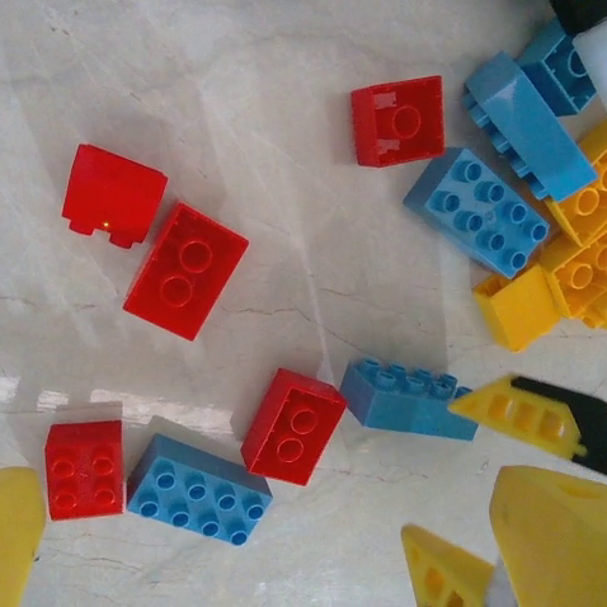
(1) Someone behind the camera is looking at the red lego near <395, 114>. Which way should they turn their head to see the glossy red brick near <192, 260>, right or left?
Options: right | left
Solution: left
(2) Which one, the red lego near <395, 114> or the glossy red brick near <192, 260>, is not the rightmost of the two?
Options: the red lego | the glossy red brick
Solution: the glossy red brick
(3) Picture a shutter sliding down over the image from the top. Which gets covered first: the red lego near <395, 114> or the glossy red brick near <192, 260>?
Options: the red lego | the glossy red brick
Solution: the red lego
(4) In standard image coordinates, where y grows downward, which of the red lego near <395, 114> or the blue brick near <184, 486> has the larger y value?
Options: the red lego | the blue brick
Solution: the blue brick
